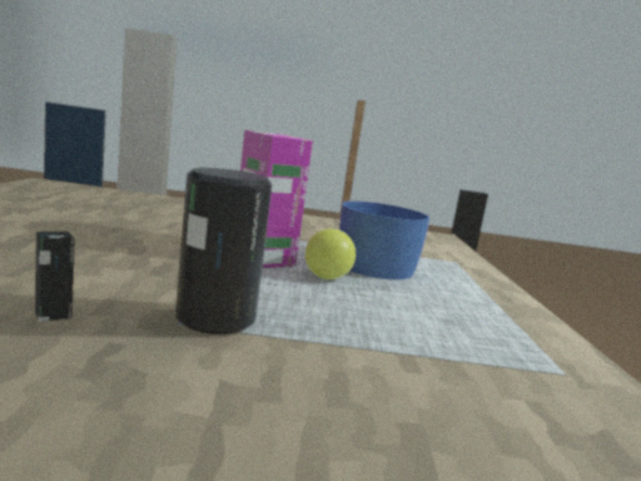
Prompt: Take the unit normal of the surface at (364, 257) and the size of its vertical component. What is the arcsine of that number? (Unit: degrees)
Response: 7 degrees

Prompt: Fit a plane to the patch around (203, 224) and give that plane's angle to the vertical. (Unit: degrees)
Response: 0 degrees

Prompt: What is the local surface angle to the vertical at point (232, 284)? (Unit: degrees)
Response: 0 degrees

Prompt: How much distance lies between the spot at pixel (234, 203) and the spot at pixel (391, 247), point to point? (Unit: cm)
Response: 26.8 centimetres

